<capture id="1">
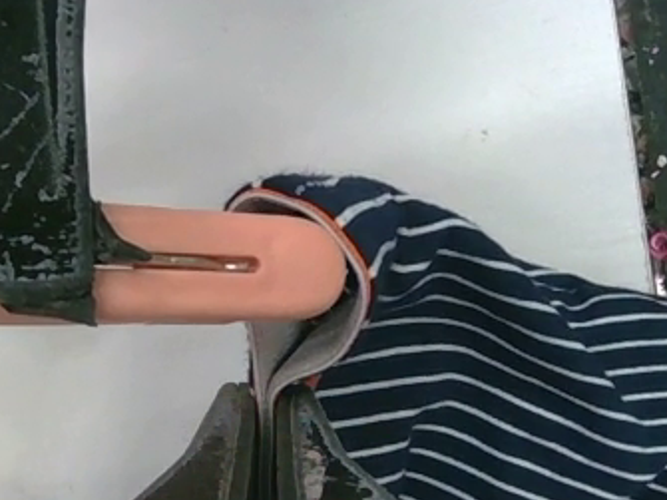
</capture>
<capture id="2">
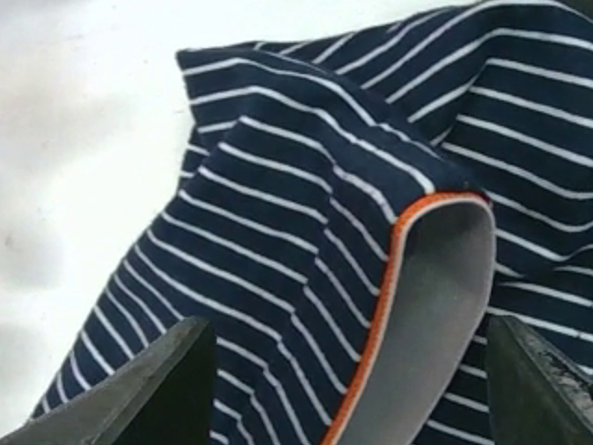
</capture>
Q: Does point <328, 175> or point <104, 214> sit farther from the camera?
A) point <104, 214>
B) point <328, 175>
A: A
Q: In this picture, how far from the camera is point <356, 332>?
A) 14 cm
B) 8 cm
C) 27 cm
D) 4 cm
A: A
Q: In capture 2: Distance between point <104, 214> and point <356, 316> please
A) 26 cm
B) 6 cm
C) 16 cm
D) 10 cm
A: D
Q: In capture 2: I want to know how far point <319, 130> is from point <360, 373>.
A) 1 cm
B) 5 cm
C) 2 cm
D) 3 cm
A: B
